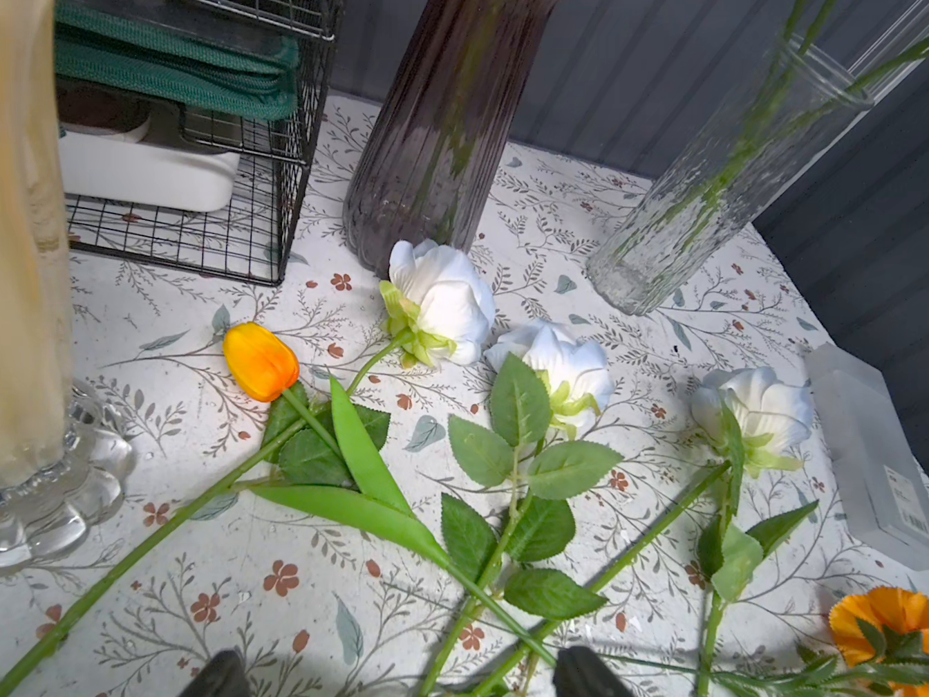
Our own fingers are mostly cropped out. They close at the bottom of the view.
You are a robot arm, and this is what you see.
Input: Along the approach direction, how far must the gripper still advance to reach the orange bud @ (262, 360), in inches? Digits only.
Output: 6.9
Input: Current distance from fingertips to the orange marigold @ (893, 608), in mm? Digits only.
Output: 399
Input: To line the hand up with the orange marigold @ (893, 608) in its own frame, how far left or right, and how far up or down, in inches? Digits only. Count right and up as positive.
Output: 13.0, -6.4
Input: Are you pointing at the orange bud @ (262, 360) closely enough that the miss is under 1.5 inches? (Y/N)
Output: N
